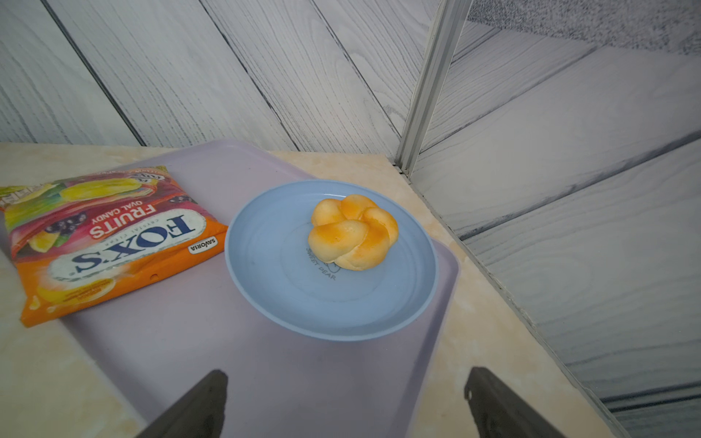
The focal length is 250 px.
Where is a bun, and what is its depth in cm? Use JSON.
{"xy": [352, 230], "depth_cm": 20.6}
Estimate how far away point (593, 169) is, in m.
0.26
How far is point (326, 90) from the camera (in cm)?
39.5
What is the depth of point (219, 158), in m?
0.33
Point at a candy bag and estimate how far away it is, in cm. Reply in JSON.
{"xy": [106, 242], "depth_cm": 17.5}
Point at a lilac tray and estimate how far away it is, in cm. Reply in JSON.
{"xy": [171, 341], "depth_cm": 16.1}
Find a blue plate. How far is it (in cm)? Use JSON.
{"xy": [284, 288], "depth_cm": 19.1}
